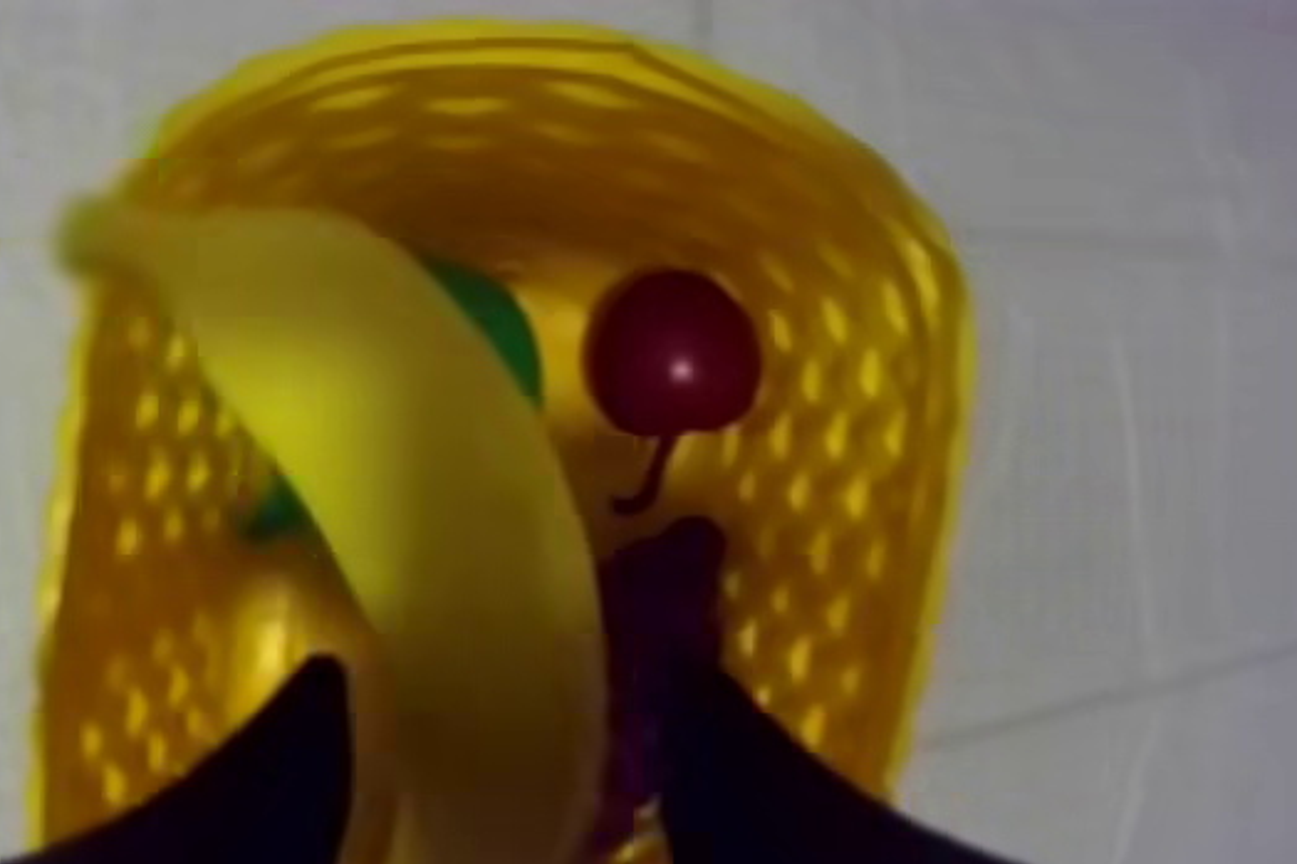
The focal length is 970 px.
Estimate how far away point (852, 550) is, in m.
0.223
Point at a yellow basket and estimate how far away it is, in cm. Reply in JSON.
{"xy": [872, 233], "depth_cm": 19.6}
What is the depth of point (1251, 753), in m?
0.328
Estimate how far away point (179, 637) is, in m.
0.191
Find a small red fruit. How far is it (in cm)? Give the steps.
Position in the image: (674, 350)
Opposite edges: (597, 402), (761, 366)
Size in the image = √((761 - 597)² + (402 - 366)²) = 168 px
Physical size ≈ 4.3 cm
Distance from the camera = focal length · physical size / size in the image = 970 · 4.3 / 168 = 24.8 cm
